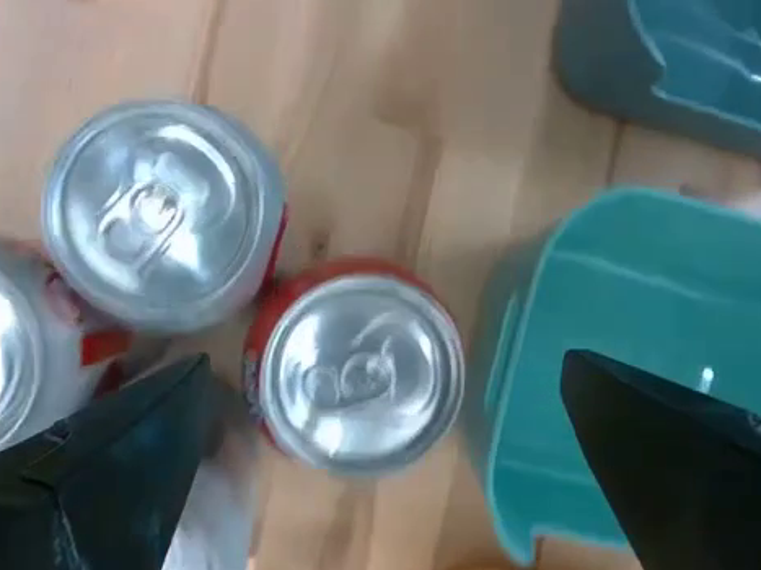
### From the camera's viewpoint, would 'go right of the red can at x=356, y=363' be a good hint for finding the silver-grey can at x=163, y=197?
No

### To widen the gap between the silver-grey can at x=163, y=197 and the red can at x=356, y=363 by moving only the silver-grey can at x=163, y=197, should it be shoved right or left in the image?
Left

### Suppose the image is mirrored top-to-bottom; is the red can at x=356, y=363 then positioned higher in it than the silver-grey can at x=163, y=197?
Yes

